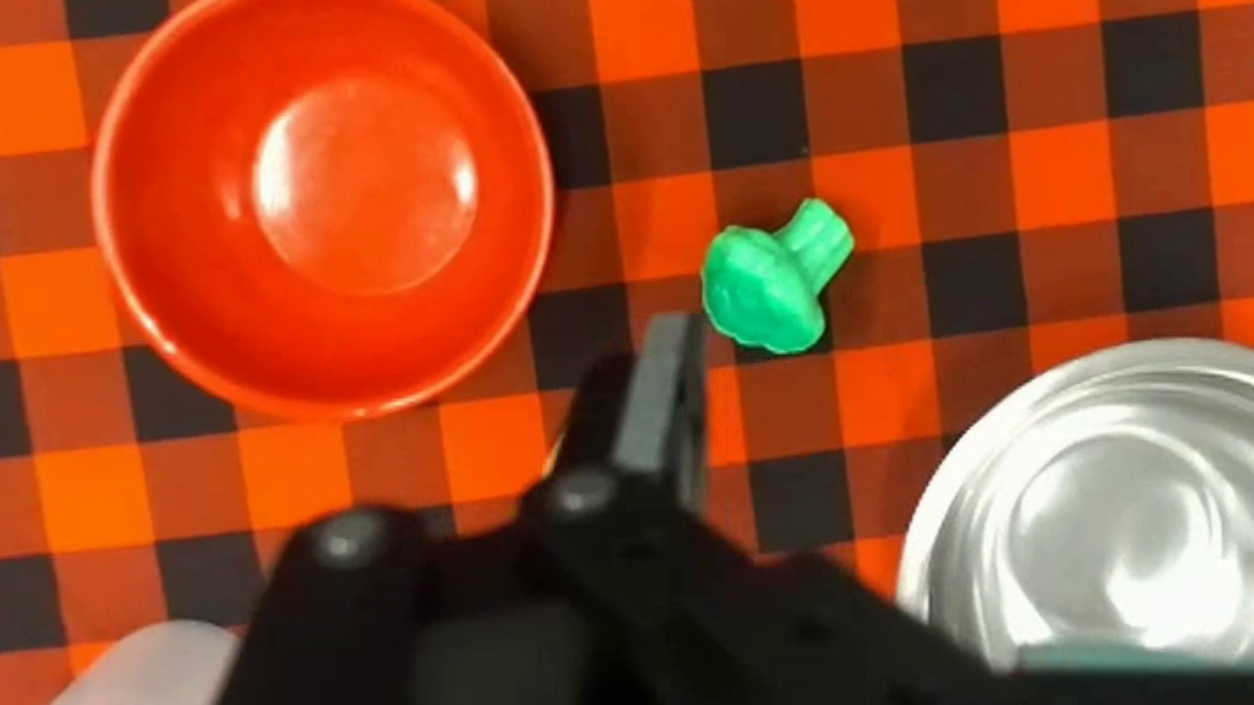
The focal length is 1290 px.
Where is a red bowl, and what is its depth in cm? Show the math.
Position in the image: (185, 187)
Endpoints: (116, 283), (531, 106)
Size in the image = √((531 - 116)² + (283 - 106)²) = 451 px
Actual size ≈ 16.0 cm
Depth = focal length × actual size / size in the image = 1290 × 16.0 / 451 = 45.8 cm
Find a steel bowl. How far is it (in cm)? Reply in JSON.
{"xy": [987, 480], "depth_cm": 47.6}
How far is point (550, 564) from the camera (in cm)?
11.0
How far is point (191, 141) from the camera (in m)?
0.48
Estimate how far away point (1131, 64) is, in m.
0.52
